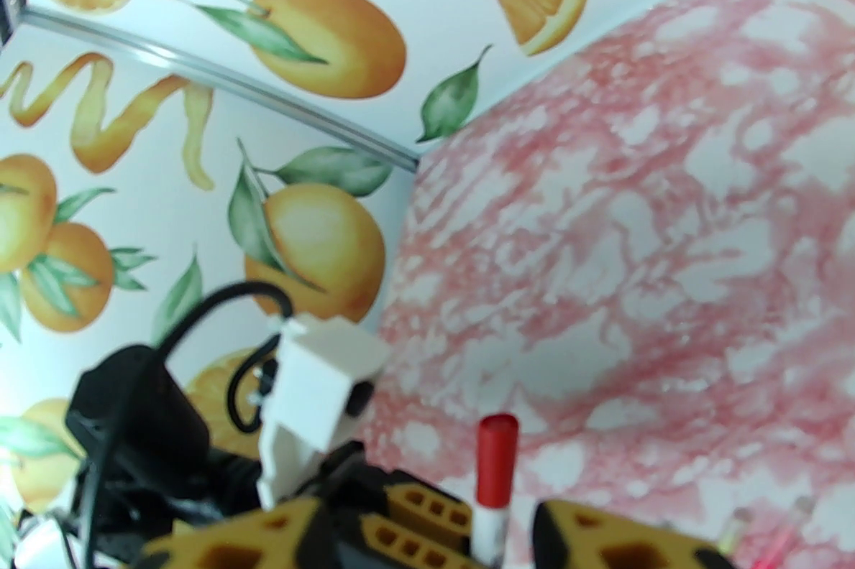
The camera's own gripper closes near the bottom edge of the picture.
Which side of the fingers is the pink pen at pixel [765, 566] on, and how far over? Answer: 0.186 m to the right, more or less.
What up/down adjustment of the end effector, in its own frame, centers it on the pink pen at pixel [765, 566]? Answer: Move the gripper 0.136 m down.
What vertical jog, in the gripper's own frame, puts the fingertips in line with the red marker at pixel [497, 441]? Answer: Move the gripper 0.043 m down.
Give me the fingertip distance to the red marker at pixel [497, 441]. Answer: I estimate 0.084 m.
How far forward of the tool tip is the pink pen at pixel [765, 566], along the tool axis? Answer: Roughly 0.031 m.
